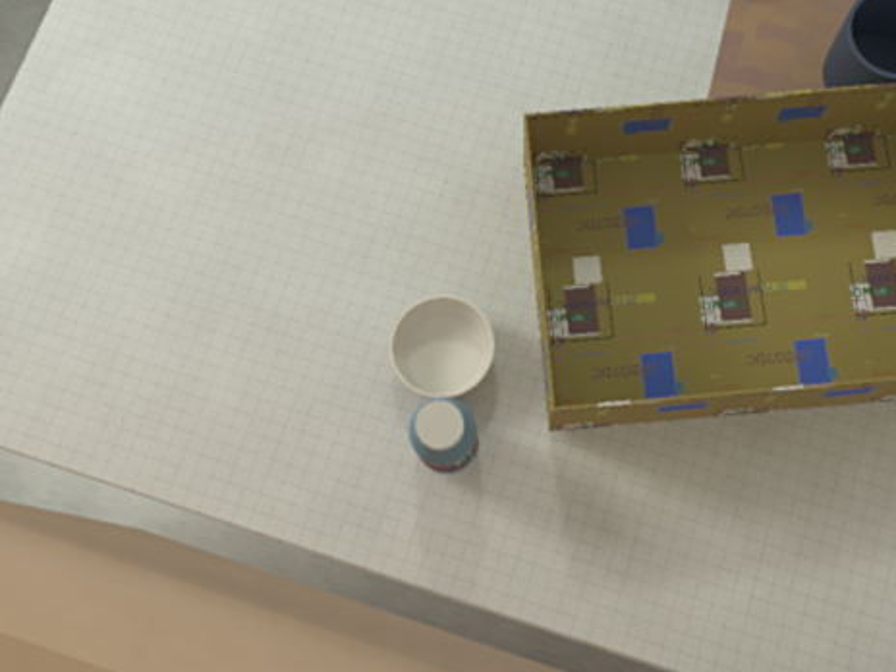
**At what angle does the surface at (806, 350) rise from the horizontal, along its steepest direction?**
0 degrees

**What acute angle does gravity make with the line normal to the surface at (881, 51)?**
1 degree

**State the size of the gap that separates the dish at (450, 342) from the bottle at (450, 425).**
5mm

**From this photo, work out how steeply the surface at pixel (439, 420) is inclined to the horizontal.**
0 degrees

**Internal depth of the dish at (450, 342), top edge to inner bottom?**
28mm

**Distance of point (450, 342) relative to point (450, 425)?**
115mm

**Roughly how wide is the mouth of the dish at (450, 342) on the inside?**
69mm

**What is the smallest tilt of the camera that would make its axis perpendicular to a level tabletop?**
13 degrees

